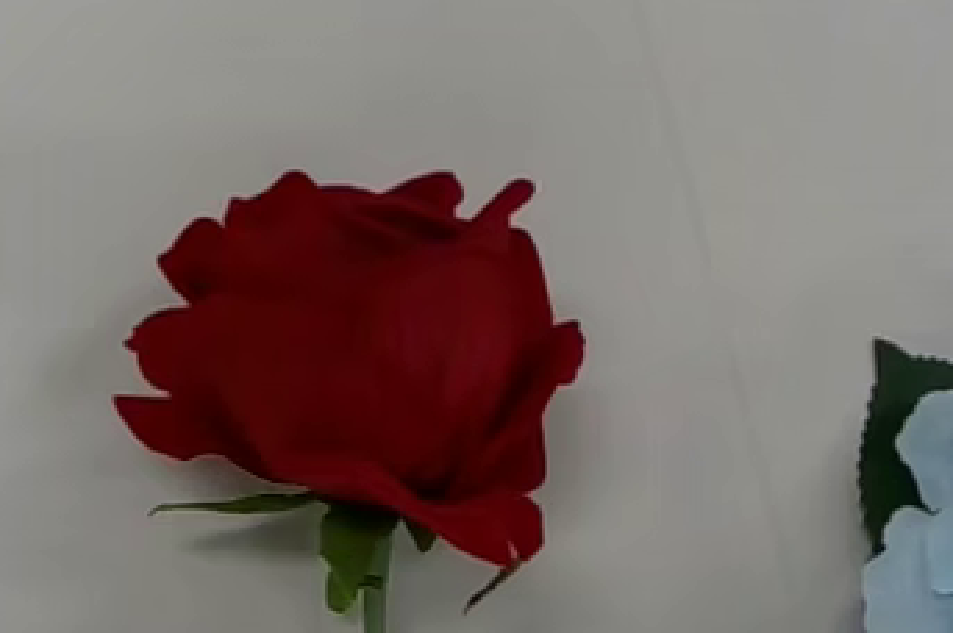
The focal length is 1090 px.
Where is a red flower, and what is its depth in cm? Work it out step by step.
Location: (412, 356)
Opposite edges: (163, 257), (556, 388)
Apparent size = √((556 − 163)² + (388 − 257)²) = 414 px
Actual size ≈ 8.2 cm
Depth = focal length × actual size ÷ apparent size = 1090 × 8.2 ÷ 414 = 21.6 cm
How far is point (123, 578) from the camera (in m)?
0.230
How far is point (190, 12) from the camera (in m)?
0.261
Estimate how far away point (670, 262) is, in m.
0.280
